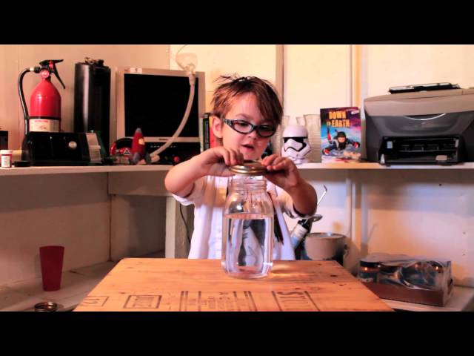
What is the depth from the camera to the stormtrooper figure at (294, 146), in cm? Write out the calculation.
Edges: (296, 124), (296, 164)
Real size across the view: about 17.2 cm
Size in the image = 164 - 124 = 40 px
Focal length: about 430 px
Distance = focal length * real size / size in the image = 430 * 17.2 / 40 = 184.9 cm
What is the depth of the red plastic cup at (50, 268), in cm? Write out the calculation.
Edges: (51, 245), (51, 291)
Real size across the view: about 17.8 cm
Size in the image = 291 - 245 = 46 px
Distance = focal length * real size / size in the image = 430 * 17.8 / 46 = 166.4 cm
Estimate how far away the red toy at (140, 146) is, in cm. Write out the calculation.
Edges: (139, 128), (141, 163)
Real size across the view: about 15.5 cm
Size in the image = sqrt((141 - 139)^2 + (163 - 128)^2) = 35 px
Distance = focal length * real size / size in the image = 430 * 15.5 / 35 = 190.4 cm
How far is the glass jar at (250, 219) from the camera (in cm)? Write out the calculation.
Edges: (250, 161), (246, 278)
Real size across the view: about 18.9 cm
Size in the image = sqrt((250 - 246)^2 + (278 - 161)^2) = 117 px
Distance = focal length * real size / size in the image = 430 * 18.9 / 117 = 69.5 cm
